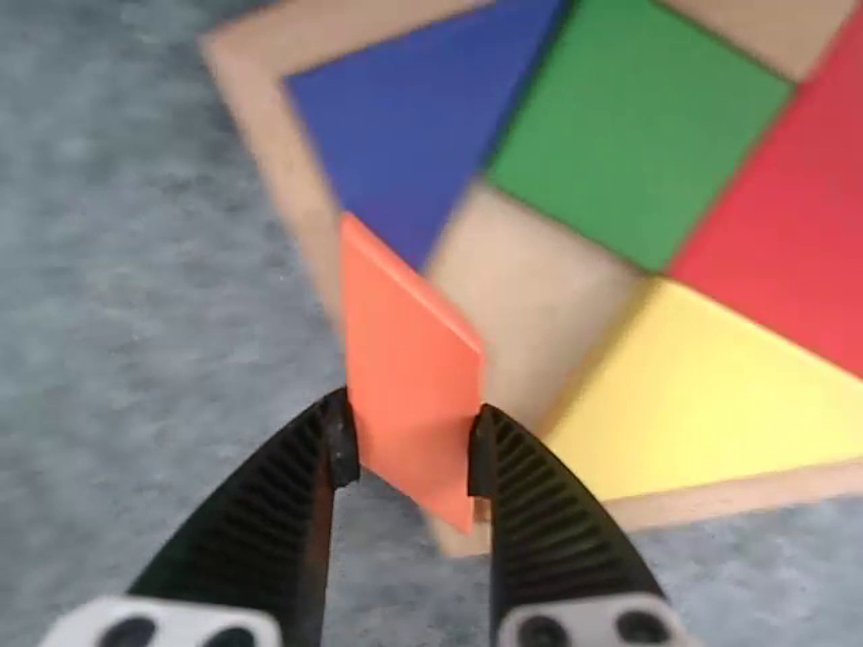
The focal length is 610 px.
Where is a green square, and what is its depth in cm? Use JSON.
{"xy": [634, 121], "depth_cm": 10.7}
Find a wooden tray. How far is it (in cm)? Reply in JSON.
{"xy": [263, 121], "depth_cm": 11.1}
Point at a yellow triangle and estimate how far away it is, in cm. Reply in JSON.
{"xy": [688, 391], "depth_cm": 13.2}
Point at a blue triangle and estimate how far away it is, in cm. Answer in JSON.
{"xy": [406, 121], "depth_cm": 11.0}
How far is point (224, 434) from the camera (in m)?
0.147
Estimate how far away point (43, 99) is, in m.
0.113
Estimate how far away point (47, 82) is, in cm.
11.2
